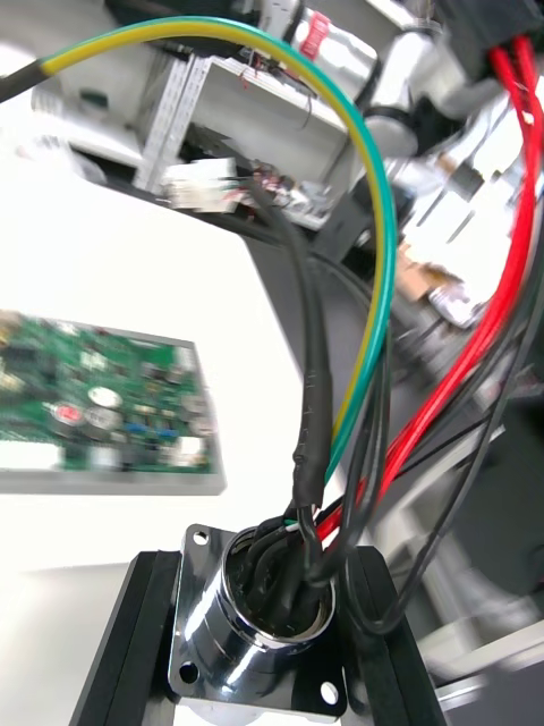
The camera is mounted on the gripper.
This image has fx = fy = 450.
What's the front-to-back distance from the point at column 81, row 95 to the point at column 316, row 171, relative to the camera in centimeters? Digits only.
69
What's the front-to-back distance from the point at column 153, row 467 to the point at column 111, row 359, relative to the camera in centimeters? Digits only.
6
What's the front-to-back distance from the point at column 147, row 410 to the point at column 100, row 142, relative to the camera in centimeters? Digits only.
191
What depth does the camera see the point at column 120, row 158 at in centimeters? Digits only.
235
How far apart are the point at column 153, row 467 and the point at column 100, row 142 in real space, point to point in centimeters? Digits only.
242
